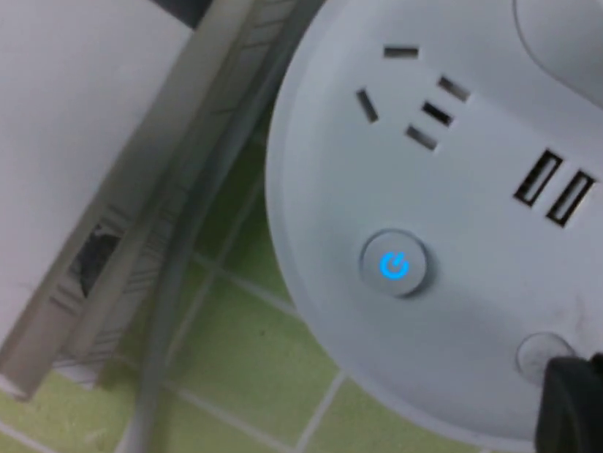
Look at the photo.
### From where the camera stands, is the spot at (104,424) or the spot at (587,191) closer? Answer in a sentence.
It looks like the spot at (587,191) is nearer.

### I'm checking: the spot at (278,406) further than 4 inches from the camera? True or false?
True.

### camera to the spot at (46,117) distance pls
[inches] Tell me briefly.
Looks like 6.0 inches.

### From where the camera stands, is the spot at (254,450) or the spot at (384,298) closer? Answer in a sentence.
Pretty sure it's the spot at (384,298).

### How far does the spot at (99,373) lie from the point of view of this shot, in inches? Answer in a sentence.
The spot at (99,373) sits about 8.0 inches away.

